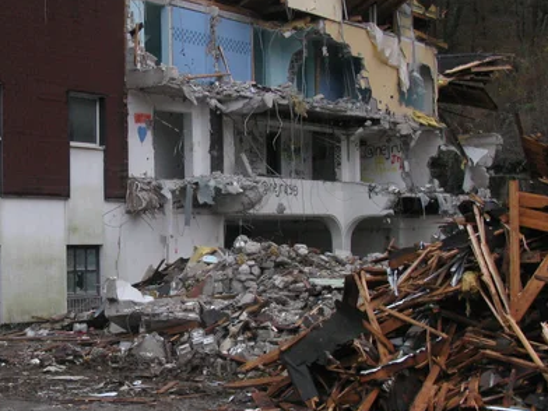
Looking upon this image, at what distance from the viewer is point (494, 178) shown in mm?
36758

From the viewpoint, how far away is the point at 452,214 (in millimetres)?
33079

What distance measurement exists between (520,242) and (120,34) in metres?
14.8

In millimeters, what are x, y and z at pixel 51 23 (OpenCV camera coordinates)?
(-5519, -4522, 22889)

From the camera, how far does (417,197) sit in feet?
105

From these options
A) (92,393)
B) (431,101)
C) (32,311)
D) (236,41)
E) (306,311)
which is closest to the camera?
(92,393)

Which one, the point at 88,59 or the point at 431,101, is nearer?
the point at 88,59

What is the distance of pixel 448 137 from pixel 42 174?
57.6 feet

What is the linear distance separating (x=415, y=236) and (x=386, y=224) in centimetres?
112

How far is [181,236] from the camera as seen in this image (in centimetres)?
2535

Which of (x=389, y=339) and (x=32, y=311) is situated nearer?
(x=389, y=339)

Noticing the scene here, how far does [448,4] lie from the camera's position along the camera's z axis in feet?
167

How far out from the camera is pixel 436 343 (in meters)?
11.7

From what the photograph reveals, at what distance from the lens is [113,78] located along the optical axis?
24.2 m

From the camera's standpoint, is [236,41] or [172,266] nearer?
[172,266]

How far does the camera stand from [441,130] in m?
34.8

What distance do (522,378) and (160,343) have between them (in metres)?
7.22

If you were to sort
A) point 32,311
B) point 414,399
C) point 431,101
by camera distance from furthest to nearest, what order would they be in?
point 431,101 → point 32,311 → point 414,399

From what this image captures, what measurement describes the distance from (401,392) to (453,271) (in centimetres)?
226

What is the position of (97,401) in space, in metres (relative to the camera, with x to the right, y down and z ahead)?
(-2.61, 2.91, 13.64)

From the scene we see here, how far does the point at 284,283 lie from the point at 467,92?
2113 centimetres

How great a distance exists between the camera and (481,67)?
36982 mm

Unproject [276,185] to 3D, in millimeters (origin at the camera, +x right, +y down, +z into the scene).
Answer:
(51, -582, 27005)
